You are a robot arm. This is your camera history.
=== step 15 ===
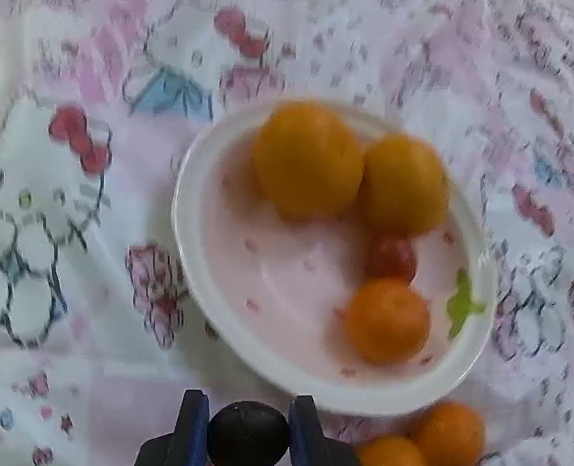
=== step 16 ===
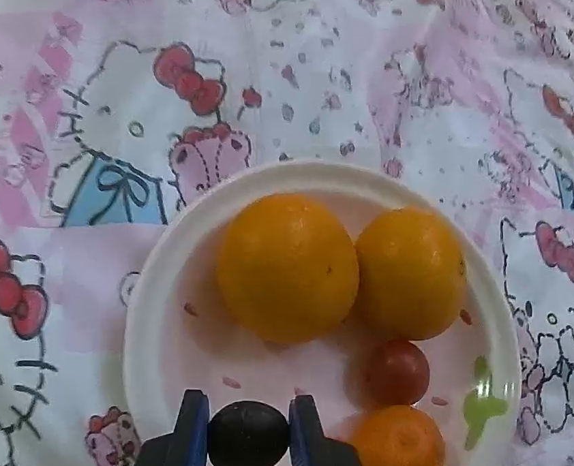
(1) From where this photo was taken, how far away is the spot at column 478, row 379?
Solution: 0.202 m
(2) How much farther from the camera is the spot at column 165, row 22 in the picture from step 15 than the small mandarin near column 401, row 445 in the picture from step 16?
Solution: 0.124 m
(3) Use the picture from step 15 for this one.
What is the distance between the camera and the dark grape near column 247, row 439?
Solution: 0.103 m
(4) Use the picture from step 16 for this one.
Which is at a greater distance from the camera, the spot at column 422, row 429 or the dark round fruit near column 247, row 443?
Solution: the spot at column 422, row 429
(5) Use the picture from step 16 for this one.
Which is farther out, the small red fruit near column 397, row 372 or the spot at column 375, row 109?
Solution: the spot at column 375, row 109
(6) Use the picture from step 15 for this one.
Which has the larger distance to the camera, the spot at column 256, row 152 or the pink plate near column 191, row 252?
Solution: the spot at column 256, row 152
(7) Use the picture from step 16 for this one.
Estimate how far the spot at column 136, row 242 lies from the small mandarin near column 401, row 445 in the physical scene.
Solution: 0.150 m
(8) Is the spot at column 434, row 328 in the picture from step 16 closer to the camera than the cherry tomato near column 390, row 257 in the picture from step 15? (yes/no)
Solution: yes
